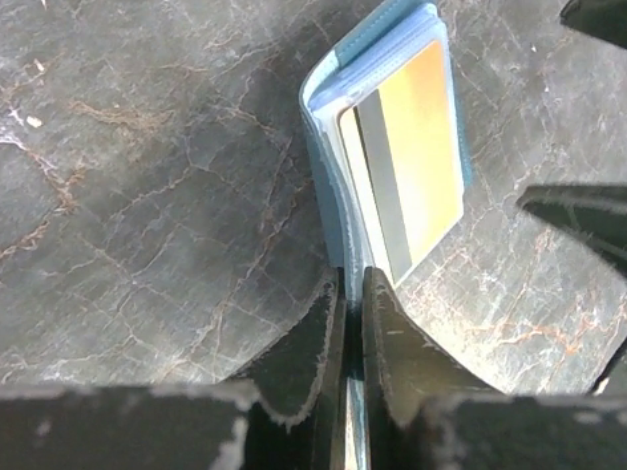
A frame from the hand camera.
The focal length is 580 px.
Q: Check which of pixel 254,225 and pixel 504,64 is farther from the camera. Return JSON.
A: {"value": "pixel 504,64"}
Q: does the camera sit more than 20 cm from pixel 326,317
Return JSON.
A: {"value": false}
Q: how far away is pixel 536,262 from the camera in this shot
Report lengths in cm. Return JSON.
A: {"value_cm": 31}
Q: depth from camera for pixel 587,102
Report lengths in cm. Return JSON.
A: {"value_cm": 32}
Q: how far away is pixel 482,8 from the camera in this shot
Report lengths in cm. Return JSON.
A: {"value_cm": 26}
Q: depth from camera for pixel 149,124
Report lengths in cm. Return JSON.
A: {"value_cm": 19}
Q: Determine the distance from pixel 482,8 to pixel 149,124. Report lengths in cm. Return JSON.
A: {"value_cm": 17}
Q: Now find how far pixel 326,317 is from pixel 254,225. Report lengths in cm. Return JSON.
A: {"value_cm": 11}
